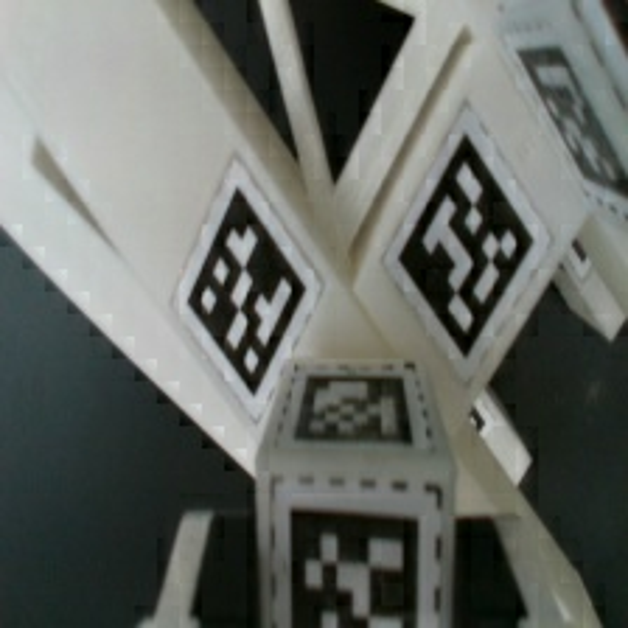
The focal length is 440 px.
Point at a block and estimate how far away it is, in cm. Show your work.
Location: (357, 475)
Endpoints: (259, 494), (452, 494)
Apparent span = 452 − 259 = 193 px
Actual span ≈ 2.9 cm
Distance = focal length × actual span ÷ apparent span = 440 × 2.9 ÷ 193 = 6.6 cm
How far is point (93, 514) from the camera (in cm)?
22.9
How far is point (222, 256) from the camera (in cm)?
10.1
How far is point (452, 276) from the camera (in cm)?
9.8
